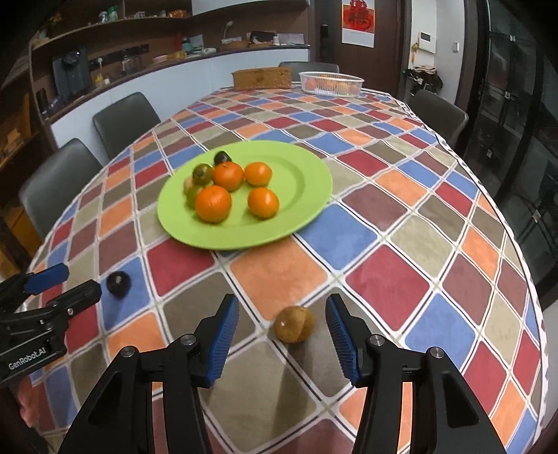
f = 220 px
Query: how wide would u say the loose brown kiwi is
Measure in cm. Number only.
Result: 2.8
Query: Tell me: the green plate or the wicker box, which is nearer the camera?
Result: green plate
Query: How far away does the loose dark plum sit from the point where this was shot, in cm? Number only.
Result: 16.2
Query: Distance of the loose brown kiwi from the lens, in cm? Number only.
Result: 13.5
